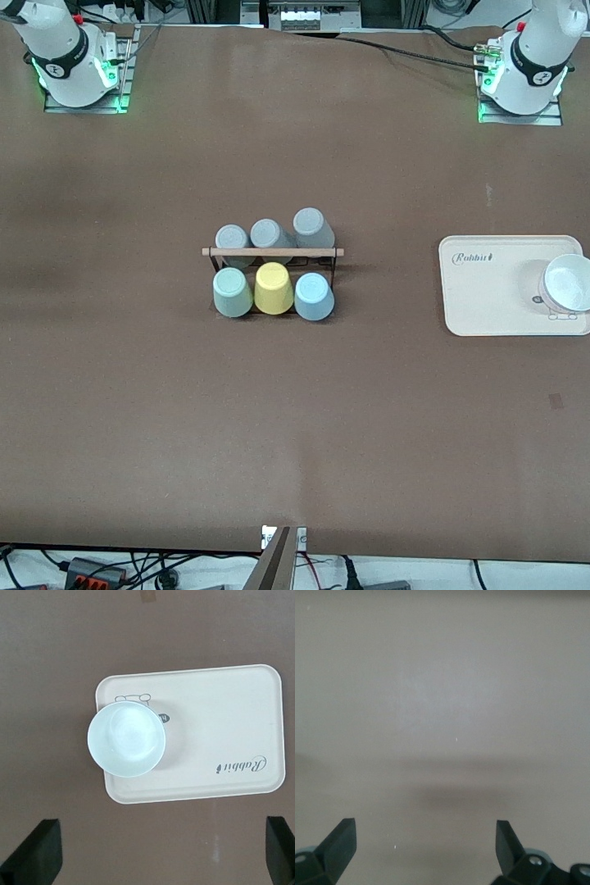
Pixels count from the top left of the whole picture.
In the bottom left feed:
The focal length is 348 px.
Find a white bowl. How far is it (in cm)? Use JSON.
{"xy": [128, 738], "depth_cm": 56.9}
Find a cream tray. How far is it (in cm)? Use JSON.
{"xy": [246, 716], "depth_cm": 58.0}
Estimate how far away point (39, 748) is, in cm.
58.6
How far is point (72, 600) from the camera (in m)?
0.557
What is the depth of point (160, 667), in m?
0.571
